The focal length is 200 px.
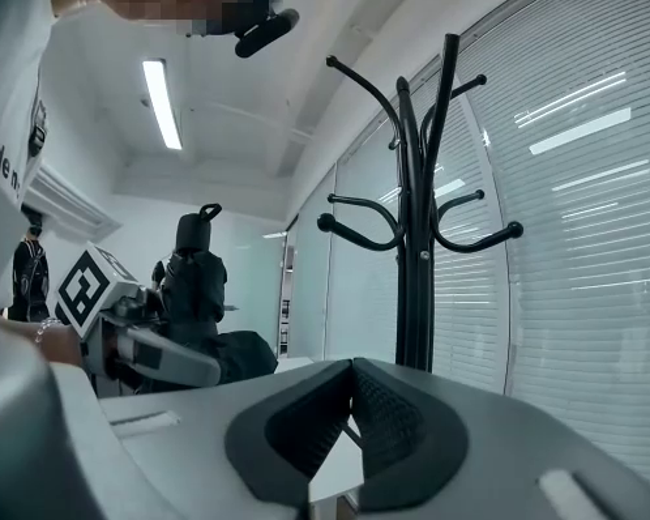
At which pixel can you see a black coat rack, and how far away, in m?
[417,197], 0.285 m

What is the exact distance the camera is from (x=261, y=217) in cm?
382.8

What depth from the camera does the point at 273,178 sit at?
405.0 cm

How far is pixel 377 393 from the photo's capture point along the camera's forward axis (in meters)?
0.076

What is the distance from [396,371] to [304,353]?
241.2cm

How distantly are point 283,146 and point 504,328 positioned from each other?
3982mm

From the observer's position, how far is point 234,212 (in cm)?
368.9

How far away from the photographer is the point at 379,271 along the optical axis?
3.665 feet

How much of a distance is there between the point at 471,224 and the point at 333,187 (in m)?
1.602

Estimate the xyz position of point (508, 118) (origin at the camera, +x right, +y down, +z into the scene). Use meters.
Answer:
(0.621, -0.518, 0.426)

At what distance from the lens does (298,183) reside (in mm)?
3451

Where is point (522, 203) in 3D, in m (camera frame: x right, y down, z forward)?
(0.585, -0.180, 0.406)

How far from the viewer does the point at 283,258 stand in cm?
378.0

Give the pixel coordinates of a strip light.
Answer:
(161, 106)

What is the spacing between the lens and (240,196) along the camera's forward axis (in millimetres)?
3779

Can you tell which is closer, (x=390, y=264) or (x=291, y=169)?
(x=390, y=264)

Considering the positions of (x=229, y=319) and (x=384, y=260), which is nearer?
(x=384, y=260)

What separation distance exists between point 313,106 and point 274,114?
0.636 m

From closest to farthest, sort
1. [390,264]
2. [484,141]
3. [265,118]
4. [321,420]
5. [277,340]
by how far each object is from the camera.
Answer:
[321,420] < [484,141] < [390,264] < [265,118] < [277,340]
